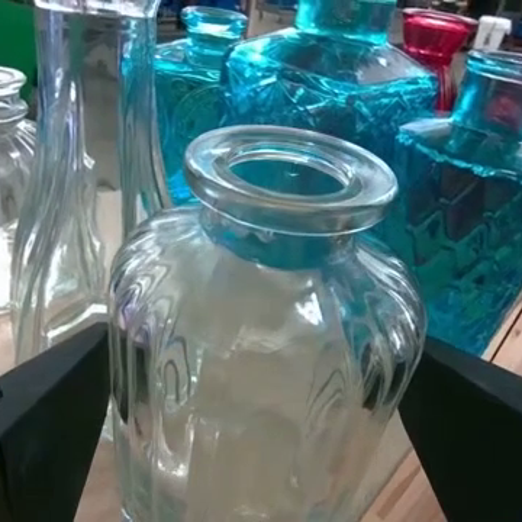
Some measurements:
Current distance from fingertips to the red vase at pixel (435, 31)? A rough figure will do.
21 cm.
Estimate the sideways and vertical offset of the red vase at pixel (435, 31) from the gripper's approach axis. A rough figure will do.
10 cm to the right and 9 cm up.
